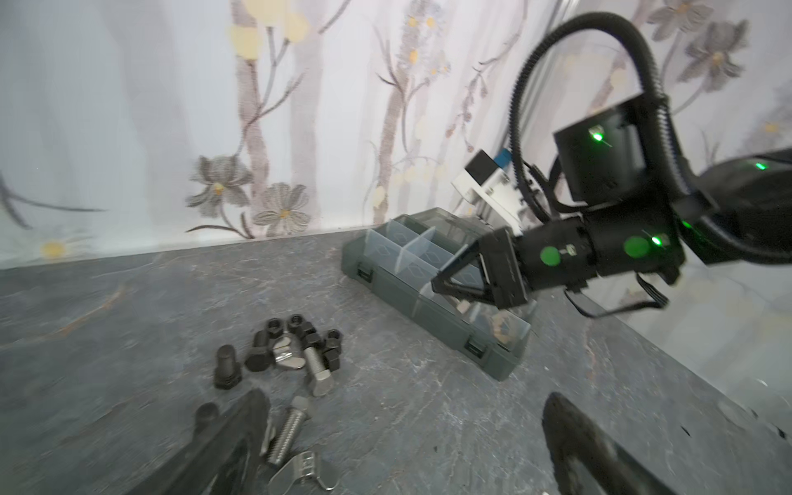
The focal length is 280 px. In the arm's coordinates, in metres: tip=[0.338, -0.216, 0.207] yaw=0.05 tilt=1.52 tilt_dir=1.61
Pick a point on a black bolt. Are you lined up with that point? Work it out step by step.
Black bolt: pixel (229, 370)
Spot straight below the gripper: below the picture
Offset right in the picture ≈ -0.128 m
Offset up in the picture ≈ 0.121 m
Picture right, in the arm's axes = (cos(yaw), sin(yaw)) = (cos(0.05), sin(0.05)) = (0.999, 0.050)
Picture up, in the arm's axes = (-sin(yaw), cos(yaw)) = (-0.050, 0.999)
Move = offset right * picture right + offset up * picture up = -0.128 * (0.999, 0.050) + 0.121 * (-0.050, 0.999) = (-0.134, 0.114) m
Goal = tip + move = (0.338, -0.216) + (-0.134, 0.114) = (0.204, -0.102) m
Distance to move = sqrt((-0.134)^2 + 0.114^2) = 0.176 m
Lined up (within 0.02 m)? 0.176 >= 0.02, so no
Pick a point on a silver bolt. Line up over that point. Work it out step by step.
Silver bolt: pixel (320, 382)
Spot straight below the gripper: below the picture
Offset right in the picture ≈ -0.042 m
Offset up in the picture ≈ 0.123 m
Picture right, in the arm's axes = (cos(yaw), sin(yaw)) = (cos(0.05), sin(0.05)) = (0.999, 0.050)
Picture up, in the arm's axes = (-sin(yaw), cos(yaw)) = (-0.050, 0.999)
Move = offset right * picture right + offset up * picture up = -0.042 * (0.999, 0.050) + 0.123 * (-0.050, 0.999) = (-0.048, 0.121) m
Goal = tip + move = (0.338, -0.216) + (-0.048, 0.121) = (0.290, -0.095) m
Distance to move = sqrt((-0.048)^2 + 0.121^2) = 0.130 m
Lined up already (within 0.02 m)? 0.130 >= 0.02, so no
